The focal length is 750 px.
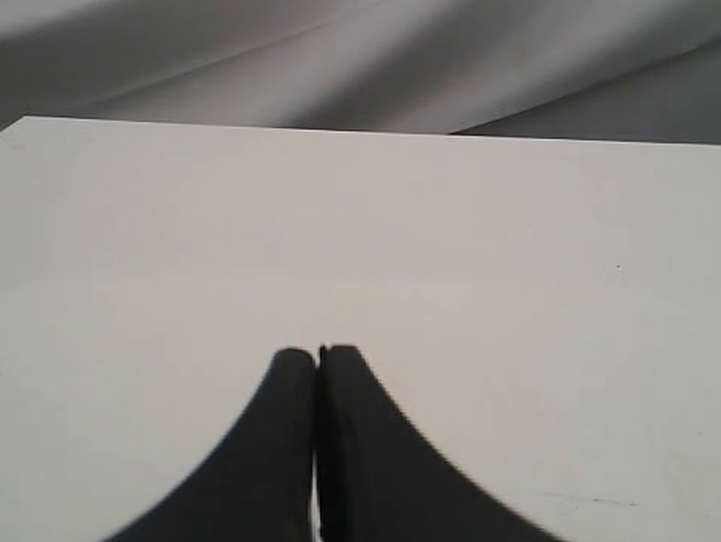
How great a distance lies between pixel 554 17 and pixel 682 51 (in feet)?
0.49

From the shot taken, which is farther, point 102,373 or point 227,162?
point 227,162

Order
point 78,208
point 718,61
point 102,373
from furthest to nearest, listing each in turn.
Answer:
point 718,61, point 78,208, point 102,373

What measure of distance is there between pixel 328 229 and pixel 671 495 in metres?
0.29

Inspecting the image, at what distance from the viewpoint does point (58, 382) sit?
41.6 cm

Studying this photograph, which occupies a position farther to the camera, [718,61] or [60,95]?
[60,95]

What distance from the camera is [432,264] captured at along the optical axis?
0.52m

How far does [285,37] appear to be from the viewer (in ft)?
3.07

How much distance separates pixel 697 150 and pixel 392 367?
1.293 feet

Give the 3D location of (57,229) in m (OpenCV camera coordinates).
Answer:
(-0.234, -0.032, 0.566)

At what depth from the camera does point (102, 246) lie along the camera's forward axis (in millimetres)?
543

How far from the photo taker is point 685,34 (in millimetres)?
876

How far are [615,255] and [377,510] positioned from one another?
484 mm

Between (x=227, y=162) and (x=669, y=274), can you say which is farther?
(x=227, y=162)

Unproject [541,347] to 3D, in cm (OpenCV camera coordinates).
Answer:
(10.3, 4.3, 44.0)

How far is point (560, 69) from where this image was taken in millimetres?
914

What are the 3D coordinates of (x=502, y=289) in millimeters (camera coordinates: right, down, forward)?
(90, 11, 490)

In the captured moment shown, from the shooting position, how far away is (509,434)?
1.255ft

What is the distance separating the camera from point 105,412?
0.40 m

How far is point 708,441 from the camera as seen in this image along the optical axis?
37.9cm

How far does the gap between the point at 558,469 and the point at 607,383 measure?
7.1 centimetres

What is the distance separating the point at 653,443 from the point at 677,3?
2.122ft

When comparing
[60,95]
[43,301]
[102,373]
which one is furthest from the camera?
[60,95]
